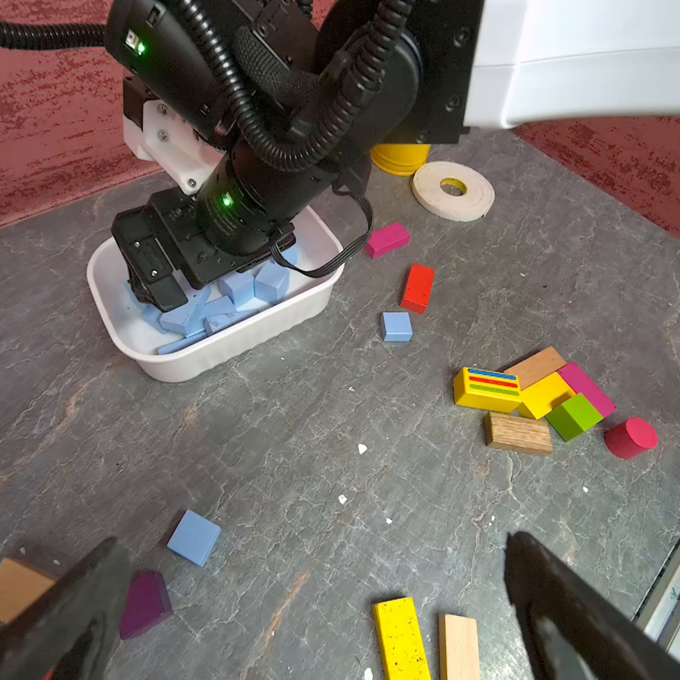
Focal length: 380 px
If the gripper shifted slightly right, as seen from its camera, would its distance to the small blue block located at (198, 532) become smaller or larger? larger
Should an alarm that triggers when the purple block located at (148, 607) is left of the gripper in the camera view stay silent? no
